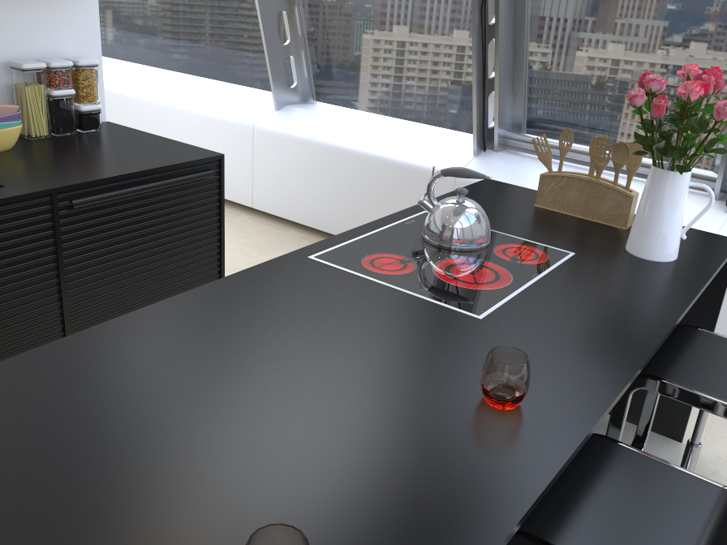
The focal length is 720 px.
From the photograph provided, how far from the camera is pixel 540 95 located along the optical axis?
3970 millimetres

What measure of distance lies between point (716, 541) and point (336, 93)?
4.09m

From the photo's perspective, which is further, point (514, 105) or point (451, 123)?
point (451, 123)

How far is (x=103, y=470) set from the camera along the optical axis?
1.17 m

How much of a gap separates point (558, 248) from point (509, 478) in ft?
3.97

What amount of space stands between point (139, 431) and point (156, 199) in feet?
5.75

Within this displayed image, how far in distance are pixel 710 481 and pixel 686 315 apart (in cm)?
138

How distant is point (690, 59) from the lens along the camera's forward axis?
3391mm

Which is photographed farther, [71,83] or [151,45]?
[151,45]

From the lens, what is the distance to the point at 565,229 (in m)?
2.47

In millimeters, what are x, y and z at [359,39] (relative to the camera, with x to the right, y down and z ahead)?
(-28, -1470, 4525)

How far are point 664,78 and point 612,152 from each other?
4.26ft

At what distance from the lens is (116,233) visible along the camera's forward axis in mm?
2773

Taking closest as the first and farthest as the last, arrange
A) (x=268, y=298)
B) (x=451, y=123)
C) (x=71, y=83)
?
(x=268, y=298) → (x=71, y=83) → (x=451, y=123)

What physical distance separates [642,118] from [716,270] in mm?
530

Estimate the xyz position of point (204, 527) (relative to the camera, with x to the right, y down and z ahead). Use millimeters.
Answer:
(-235, 375, 1066)

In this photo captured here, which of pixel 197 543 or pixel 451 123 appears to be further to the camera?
pixel 451 123

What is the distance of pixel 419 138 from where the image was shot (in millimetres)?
4330

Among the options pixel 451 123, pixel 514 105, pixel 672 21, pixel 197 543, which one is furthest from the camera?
pixel 451 123

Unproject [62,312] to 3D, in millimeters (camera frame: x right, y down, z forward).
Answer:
(-1112, 148, 2674)

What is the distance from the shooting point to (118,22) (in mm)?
5930

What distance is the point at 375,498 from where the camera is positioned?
1149 mm

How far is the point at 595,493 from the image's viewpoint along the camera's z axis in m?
1.37
